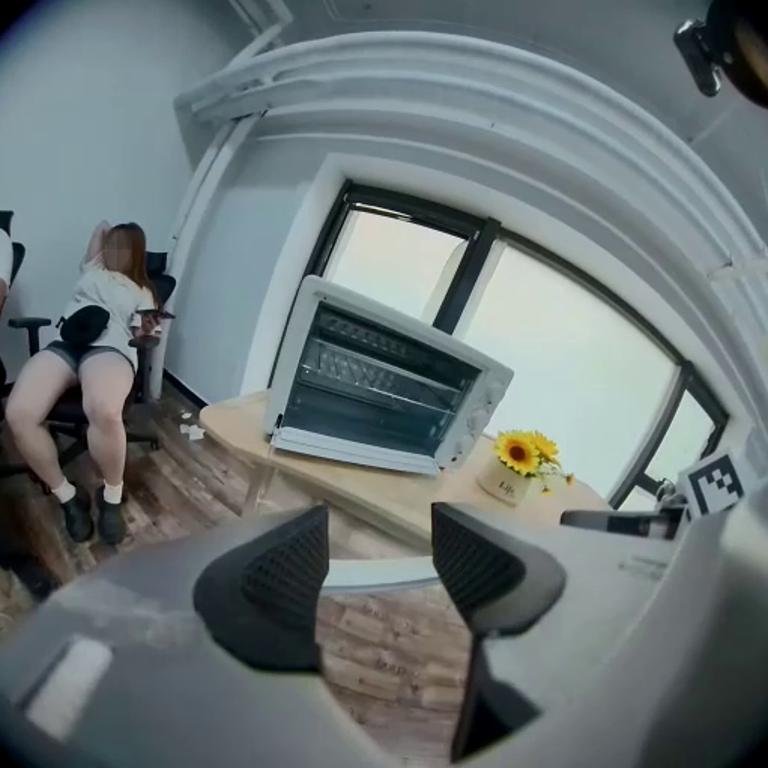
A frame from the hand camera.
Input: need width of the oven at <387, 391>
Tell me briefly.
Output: Around 25.5 cm, I'd say.
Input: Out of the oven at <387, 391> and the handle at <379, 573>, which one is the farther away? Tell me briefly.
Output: the oven
